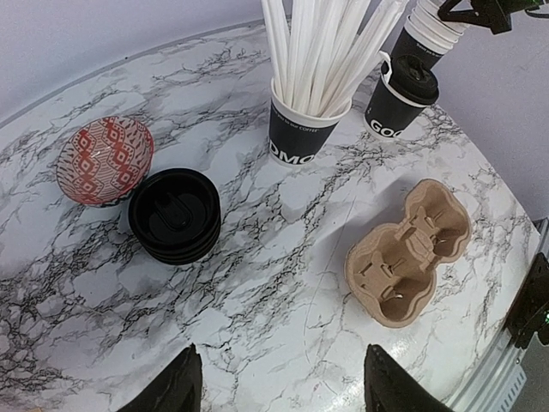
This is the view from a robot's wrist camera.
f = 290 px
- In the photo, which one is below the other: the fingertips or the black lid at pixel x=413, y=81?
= The fingertips.
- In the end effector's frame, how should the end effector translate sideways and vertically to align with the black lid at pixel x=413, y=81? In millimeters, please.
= right: 168; up: 106
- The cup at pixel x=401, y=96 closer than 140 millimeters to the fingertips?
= No.
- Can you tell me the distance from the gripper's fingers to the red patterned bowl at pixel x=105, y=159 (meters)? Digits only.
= 0.332
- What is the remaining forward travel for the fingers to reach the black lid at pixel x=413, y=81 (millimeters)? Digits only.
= 297
